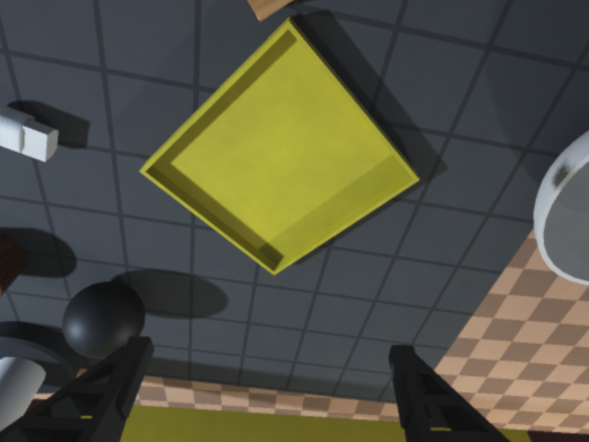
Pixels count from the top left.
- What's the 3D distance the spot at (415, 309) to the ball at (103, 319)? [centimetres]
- About 24 cm.
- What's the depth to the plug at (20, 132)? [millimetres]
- Roughly 220 mm from the viewpoint.
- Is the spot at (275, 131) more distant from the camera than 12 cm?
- Yes
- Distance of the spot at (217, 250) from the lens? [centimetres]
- Depth: 29 cm.
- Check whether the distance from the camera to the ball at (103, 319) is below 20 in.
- Yes
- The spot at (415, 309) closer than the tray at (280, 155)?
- No
